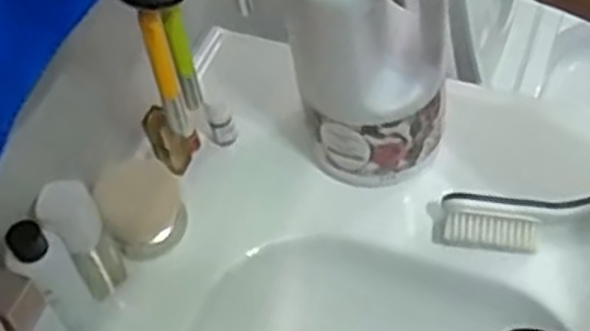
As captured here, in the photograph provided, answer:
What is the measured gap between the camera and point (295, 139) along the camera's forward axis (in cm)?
79.1

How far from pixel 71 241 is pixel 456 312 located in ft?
1.014

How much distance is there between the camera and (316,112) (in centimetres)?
69.5

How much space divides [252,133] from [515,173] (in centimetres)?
23.9

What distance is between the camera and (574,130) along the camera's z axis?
0.761m

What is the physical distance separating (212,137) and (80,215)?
175 millimetres

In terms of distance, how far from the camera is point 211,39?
34.95 inches

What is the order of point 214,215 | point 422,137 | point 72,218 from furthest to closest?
point 214,215 > point 422,137 > point 72,218

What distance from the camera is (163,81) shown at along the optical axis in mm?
609

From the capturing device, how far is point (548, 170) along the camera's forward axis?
0.765 meters

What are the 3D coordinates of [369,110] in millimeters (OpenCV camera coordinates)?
(57, -42, 668)

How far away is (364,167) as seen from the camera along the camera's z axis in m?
0.718

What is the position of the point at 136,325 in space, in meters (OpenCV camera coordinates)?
(-0.127, 0.128, 0.733)

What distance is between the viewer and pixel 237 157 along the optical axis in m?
0.805

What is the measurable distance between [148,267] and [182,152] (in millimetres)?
101

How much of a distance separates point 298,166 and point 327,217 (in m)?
0.055

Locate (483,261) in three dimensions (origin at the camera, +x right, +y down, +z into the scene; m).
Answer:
(0.149, 0.074, 0.691)

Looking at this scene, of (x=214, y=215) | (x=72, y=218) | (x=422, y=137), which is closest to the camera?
(x=72, y=218)

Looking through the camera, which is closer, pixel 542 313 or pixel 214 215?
pixel 542 313

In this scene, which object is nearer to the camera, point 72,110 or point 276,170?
point 72,110

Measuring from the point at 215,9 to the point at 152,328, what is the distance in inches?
12.61

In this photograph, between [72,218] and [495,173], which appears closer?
[72,218]

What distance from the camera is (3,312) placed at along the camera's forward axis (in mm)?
598
